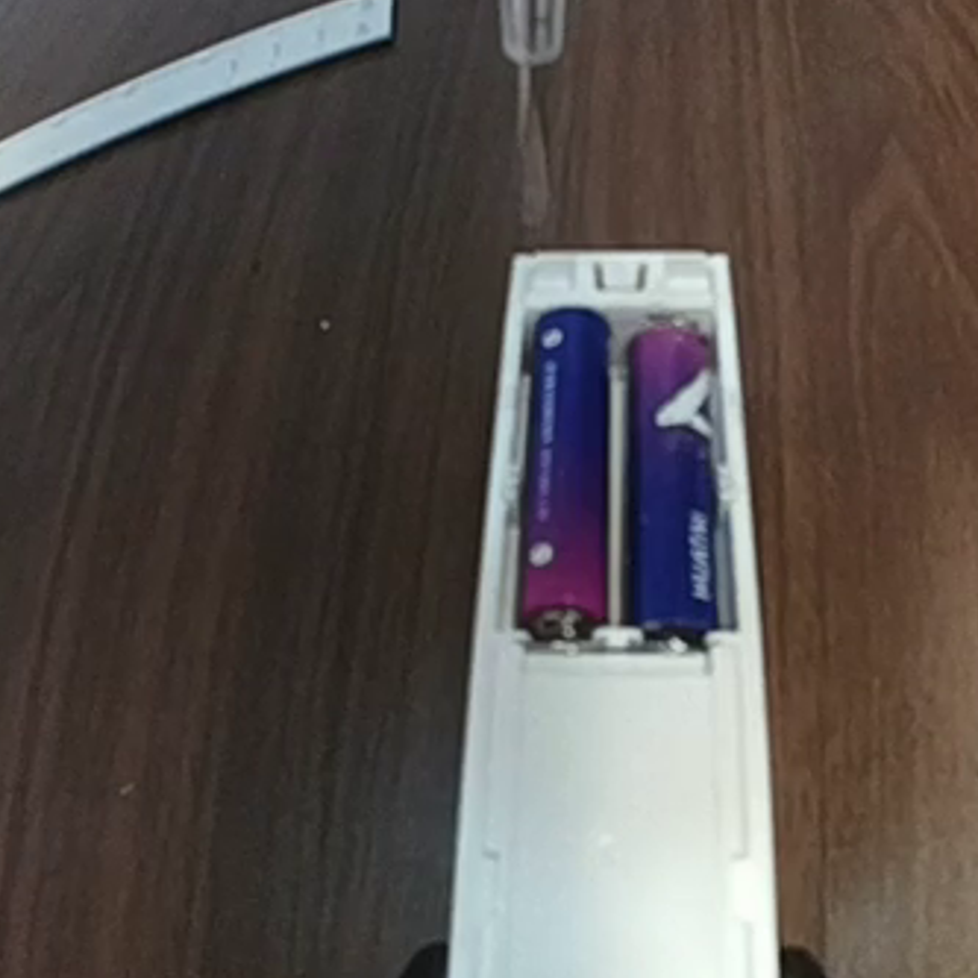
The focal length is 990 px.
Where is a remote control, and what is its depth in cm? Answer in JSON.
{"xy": [612, 809], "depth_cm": 8.7}
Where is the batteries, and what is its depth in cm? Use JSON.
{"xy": [627, 480], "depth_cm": 11.3}
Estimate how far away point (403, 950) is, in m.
0.119
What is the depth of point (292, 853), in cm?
12.9
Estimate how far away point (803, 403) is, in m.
0.151
